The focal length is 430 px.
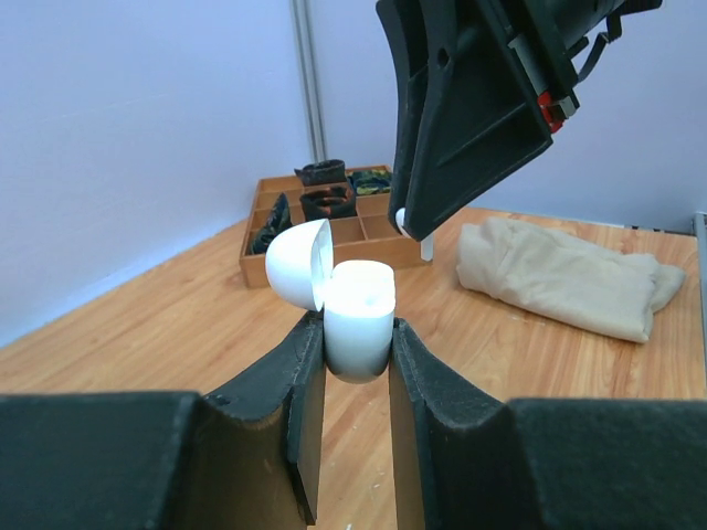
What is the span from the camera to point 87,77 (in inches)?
22.59

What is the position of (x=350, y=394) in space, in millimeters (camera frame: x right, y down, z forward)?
(-9, 119, 408)

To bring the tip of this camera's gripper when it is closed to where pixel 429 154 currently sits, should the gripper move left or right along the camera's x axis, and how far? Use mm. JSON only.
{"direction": "right", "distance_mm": 33}

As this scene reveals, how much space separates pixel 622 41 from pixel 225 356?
0.693m

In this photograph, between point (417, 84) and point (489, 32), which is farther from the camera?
point (417, 84)

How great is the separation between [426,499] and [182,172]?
29.78 inches

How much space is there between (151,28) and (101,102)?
0.139 meters

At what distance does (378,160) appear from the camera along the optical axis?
933 millimetres

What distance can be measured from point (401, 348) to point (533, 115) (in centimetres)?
14.4

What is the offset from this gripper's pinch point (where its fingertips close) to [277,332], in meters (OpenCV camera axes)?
(-0.095, 0.056, 0.352)

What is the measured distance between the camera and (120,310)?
1.884ft

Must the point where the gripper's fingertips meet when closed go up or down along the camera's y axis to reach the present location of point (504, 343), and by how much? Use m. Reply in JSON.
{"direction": "down", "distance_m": 0.060}

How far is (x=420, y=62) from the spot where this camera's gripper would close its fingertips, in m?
0.143

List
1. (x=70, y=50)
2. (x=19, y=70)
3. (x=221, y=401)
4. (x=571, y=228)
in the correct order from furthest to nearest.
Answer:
(x=571, y=228)
(x=70, y=50)
(x=19, y=70)
(x=221, y=401)

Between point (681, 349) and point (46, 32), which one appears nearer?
point (681, 349)

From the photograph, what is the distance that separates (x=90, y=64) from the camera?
1.875ft

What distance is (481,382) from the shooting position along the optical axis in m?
0.406

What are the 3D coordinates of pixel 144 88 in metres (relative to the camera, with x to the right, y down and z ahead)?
(-0.324, -0.270, 0.640)

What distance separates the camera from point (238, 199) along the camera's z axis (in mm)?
840

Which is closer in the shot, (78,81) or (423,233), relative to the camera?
(423,233)

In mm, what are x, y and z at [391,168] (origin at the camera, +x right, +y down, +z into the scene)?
(67, -215, 922)

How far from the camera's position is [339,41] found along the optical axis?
85.3 cm

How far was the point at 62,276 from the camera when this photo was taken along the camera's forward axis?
0.597 m

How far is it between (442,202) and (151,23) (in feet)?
2.086

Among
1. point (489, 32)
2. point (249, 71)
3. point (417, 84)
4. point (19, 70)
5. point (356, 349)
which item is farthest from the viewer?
point (249, 71)

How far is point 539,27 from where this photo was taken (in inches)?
7.25

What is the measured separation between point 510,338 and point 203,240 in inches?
22.54
